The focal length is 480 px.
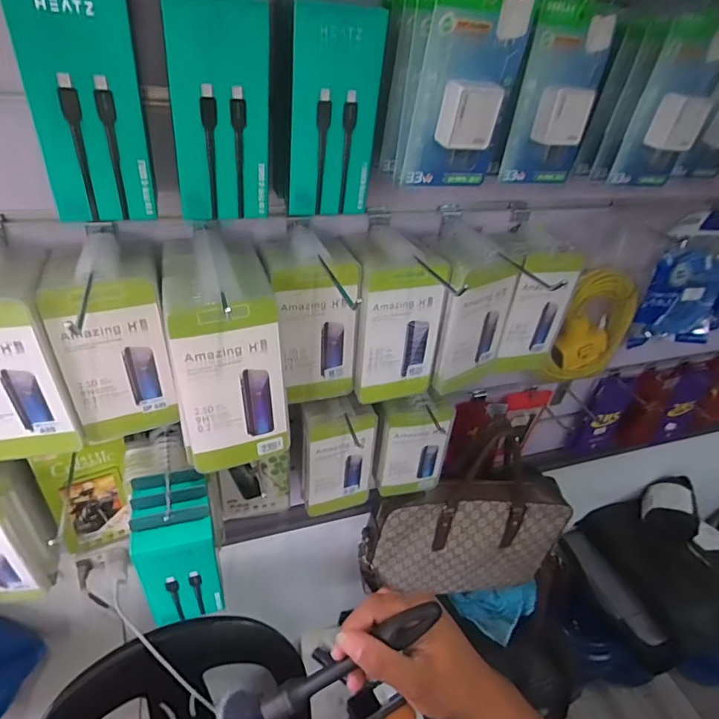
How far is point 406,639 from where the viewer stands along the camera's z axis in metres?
0.37

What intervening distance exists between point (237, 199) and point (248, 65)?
3.90 inches

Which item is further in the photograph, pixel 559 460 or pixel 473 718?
pixel 559 460

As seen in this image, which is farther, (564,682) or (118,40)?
(564,682)

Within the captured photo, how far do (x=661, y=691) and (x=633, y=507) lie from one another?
627 mm

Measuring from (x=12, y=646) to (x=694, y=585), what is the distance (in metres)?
1.32

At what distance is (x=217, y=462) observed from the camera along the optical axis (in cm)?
44.8

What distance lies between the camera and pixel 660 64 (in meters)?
0.42

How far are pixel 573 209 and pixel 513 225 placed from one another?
98 millimetres

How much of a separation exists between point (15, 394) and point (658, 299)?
84.9 centimetres

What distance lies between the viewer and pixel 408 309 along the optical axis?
50.5 centimetres

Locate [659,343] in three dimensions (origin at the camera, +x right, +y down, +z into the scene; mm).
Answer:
(520, -28, 831)

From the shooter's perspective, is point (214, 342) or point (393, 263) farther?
point (393, 263)

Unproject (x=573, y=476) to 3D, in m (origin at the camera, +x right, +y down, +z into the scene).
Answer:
(0.574, 0.314, 1.291)

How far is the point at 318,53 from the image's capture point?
1.166 ft

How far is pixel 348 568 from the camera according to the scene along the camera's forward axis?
3.295 feet

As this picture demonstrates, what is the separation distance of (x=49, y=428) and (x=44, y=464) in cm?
9.1

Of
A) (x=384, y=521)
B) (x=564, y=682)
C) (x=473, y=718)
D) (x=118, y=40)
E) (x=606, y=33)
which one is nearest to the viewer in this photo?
(x=118, y=40)

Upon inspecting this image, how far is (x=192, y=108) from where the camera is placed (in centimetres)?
35.1

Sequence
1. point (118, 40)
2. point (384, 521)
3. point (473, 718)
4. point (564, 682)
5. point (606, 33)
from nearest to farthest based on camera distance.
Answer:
point (118, 40) → point (473, 718) → point (606, 33) → point (384, 521) → point (564, 682)

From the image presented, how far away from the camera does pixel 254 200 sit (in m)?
0.41

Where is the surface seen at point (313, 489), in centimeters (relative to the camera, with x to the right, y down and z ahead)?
(-6.2, 17.3, 64.2)

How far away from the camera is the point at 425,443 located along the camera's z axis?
65.7 cm
